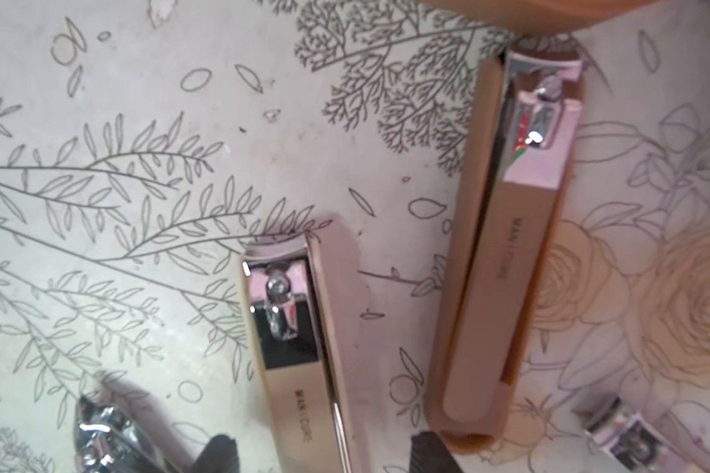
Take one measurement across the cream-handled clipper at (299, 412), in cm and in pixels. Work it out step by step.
Physical size ≈ 1.8 cm
Edges: (271, 418), (347, 404)
Size in pixels = √((347 - 271)² + (418 - 404)²) = 77 px
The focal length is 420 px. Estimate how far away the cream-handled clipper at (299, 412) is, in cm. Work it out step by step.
Distance = focal length · physical size / size in pixels = 420 · 1.8 / 77 = 9.8 cm
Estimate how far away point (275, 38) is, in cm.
9.5
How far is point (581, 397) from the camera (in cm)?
10.8
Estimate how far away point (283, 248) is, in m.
0.10
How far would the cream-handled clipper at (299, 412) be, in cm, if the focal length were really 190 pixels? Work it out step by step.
Distance = focal length · physical size / size in pixels = 190 · 1.8 / 77 = 4.4 cm
